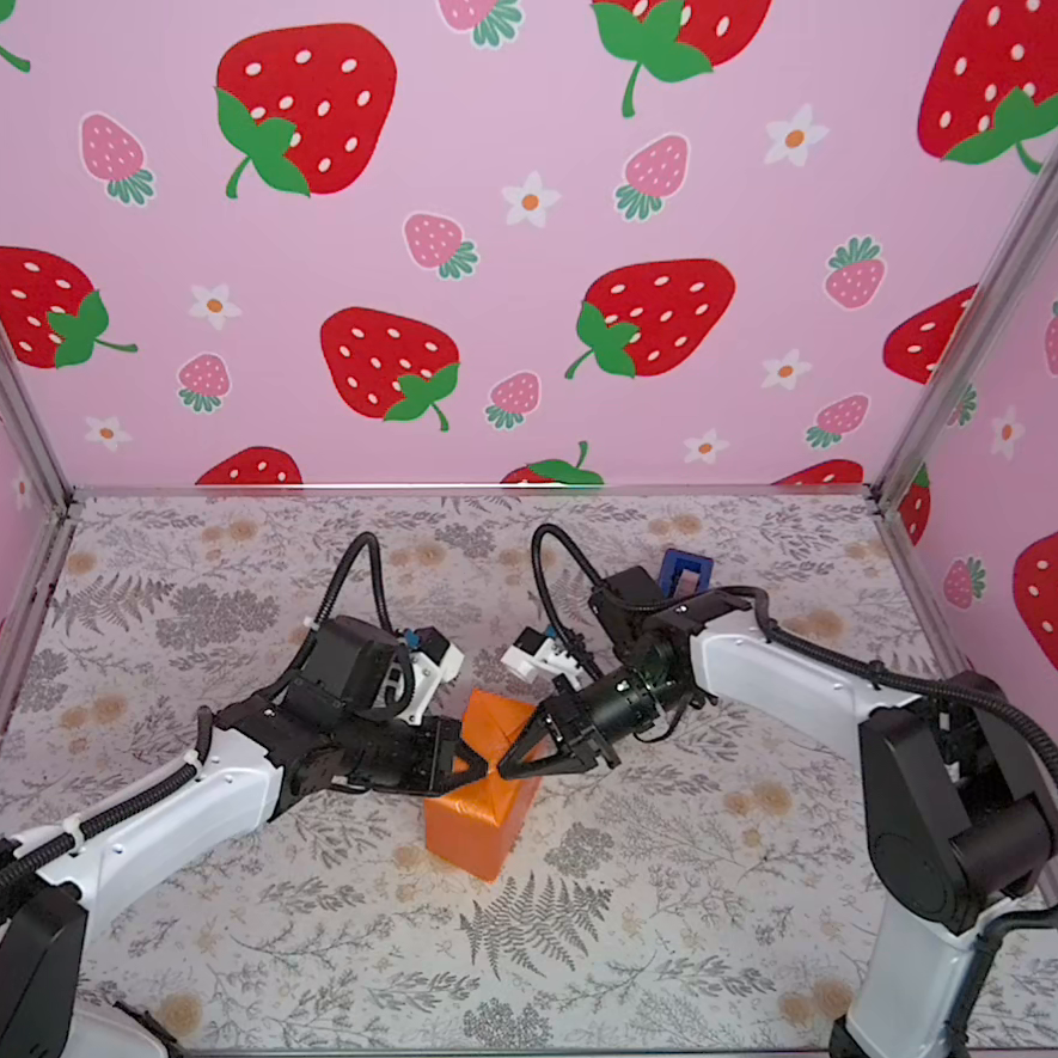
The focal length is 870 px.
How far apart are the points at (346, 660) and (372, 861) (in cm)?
33.0
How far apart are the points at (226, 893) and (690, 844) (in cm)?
48.2
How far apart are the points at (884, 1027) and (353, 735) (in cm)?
44.3
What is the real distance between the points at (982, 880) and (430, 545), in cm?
77.9
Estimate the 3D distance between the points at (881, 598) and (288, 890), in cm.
81.9
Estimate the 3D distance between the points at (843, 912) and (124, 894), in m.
0.71
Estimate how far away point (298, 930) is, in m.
0.86
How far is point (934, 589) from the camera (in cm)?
119.0
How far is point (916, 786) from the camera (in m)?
0.50
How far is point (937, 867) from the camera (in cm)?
49.8
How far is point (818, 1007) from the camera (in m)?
0.81
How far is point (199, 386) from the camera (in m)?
1.14
